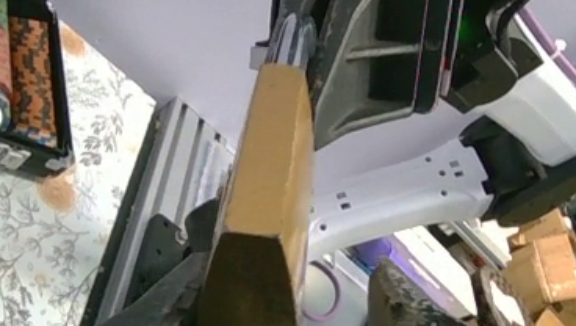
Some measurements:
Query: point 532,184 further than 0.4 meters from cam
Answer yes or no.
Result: Yes.
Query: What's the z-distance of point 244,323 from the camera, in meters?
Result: 0.107 meters.
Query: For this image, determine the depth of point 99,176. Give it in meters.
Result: 0.673 meters.
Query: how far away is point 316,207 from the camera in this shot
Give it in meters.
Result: 0.566 meters.
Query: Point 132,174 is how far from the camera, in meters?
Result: 0.717 meters.
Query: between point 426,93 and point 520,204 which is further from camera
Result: Point 520,204.
